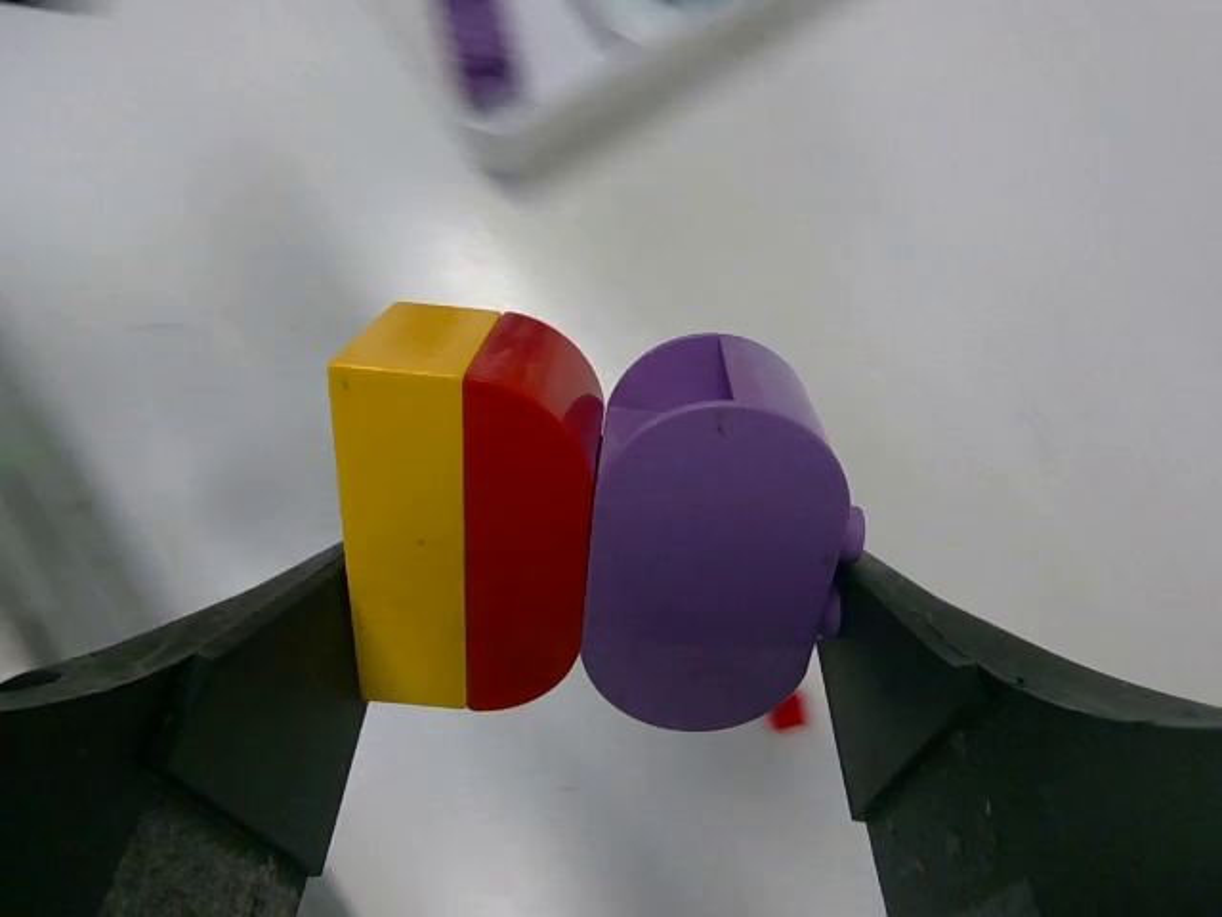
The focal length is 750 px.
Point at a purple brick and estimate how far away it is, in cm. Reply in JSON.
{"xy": [715, 545], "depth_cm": 11.2}
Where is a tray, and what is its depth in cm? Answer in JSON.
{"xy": [573, 115], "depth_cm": 35.3}
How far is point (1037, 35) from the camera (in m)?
0.39
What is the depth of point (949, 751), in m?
0.08
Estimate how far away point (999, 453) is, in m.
0.36
